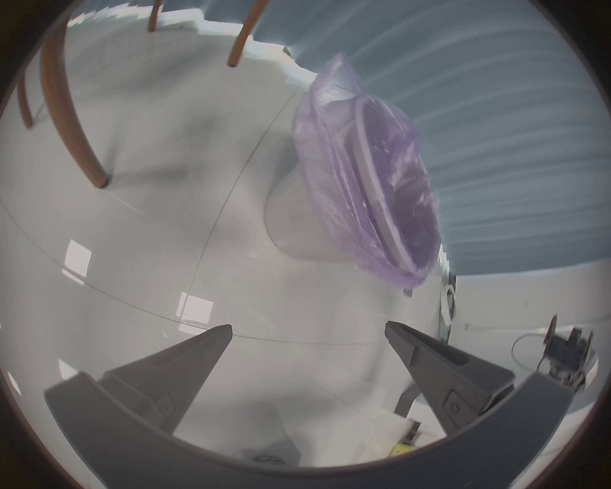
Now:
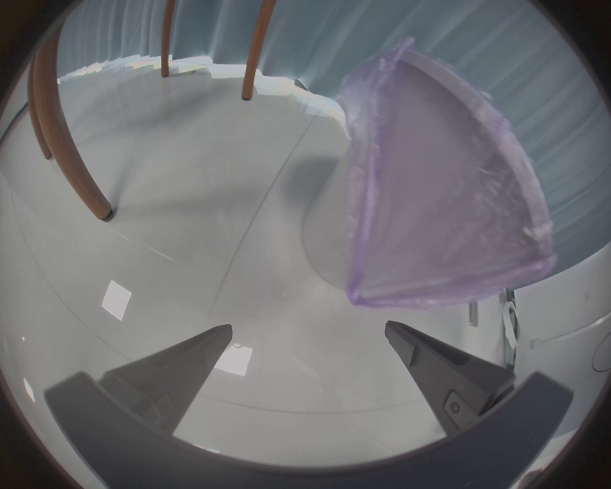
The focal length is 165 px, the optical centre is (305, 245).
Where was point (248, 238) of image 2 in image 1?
[225, 206]
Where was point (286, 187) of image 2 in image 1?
[259, 162]
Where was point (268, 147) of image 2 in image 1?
[246, 120]
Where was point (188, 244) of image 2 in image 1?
[176, 210]
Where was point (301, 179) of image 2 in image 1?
[272, 155]
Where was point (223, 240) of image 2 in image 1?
[205, 207]
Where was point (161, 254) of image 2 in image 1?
[153, 219]
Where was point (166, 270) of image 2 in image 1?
[158, 232]
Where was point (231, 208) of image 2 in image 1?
[211, 179]
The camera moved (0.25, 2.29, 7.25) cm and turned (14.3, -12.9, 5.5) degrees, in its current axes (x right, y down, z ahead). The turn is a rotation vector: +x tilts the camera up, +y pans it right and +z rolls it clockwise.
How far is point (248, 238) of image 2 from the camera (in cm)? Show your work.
In image 1: (225, 206)
Lens distortion: too large to triangulate
Estimated depth ≈ 22.6 cm
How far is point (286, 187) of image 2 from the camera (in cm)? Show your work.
In image 1: (259, 162)
Lens distortion: too large to triangulate
Estimated depth ≈ 28.8 cm
